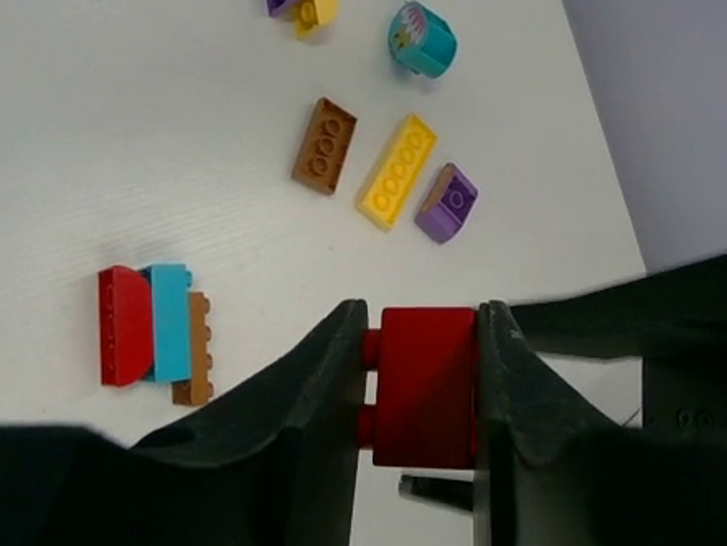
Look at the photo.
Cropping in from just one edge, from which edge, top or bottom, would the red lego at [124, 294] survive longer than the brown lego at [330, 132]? Top.
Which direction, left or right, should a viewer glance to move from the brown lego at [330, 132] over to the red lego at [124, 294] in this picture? Left.
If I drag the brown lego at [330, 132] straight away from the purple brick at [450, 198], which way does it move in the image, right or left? Left.
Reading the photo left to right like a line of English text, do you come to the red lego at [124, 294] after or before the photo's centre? Before.
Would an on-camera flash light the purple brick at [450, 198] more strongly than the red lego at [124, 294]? No.
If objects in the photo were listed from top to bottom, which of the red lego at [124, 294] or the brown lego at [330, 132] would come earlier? The brown lego.
